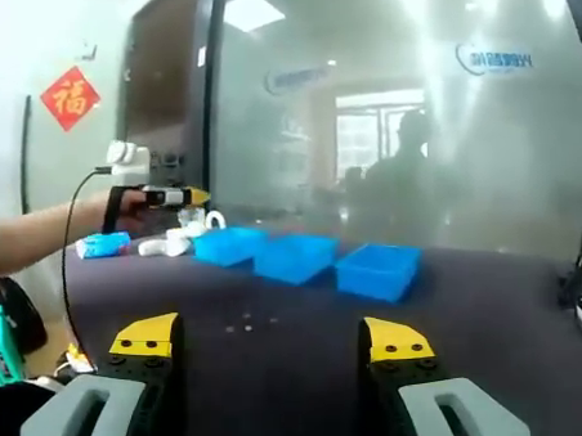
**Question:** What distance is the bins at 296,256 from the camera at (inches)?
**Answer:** Roughly 19 in from the viewpoint.

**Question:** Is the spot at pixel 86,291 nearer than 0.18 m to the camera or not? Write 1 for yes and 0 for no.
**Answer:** 0

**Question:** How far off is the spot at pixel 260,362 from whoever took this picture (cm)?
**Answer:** The spot at pixel 260,362 sits about 27 cm away.

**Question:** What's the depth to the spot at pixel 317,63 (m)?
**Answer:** Its depth is about 0.76 m.

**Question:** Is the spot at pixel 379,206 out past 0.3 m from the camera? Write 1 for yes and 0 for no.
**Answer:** 1

